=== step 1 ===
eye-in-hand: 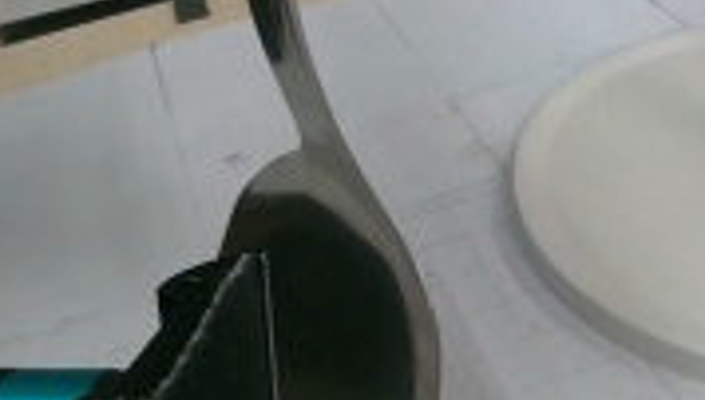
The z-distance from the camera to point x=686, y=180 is 12.4 inches.
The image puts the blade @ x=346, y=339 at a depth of 8.3 inches.
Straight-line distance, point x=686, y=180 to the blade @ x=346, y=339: 6.7 inches.
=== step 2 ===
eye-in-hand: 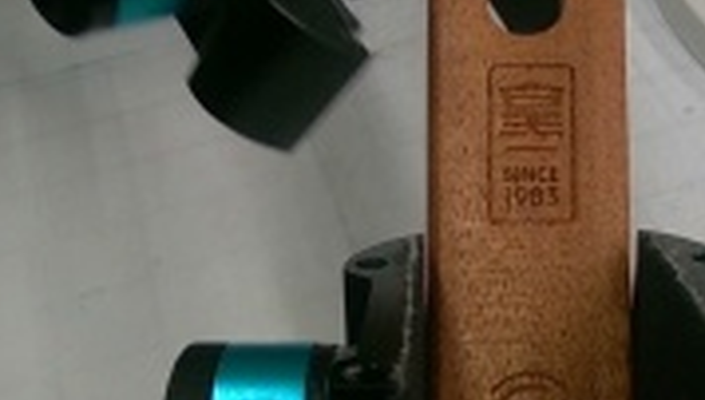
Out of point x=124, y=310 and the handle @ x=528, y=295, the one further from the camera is point x=124, y=310.
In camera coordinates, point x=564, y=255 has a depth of 3.5 inches.
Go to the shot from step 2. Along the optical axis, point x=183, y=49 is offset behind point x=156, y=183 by 1.4 inches.
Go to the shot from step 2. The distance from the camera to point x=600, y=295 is 3.4 inches.
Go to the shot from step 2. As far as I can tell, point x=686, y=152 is 8.6 inches from the camera.
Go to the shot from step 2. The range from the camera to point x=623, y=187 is 3.6 inches.
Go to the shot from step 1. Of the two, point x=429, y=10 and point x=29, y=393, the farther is point x=429, y=10.
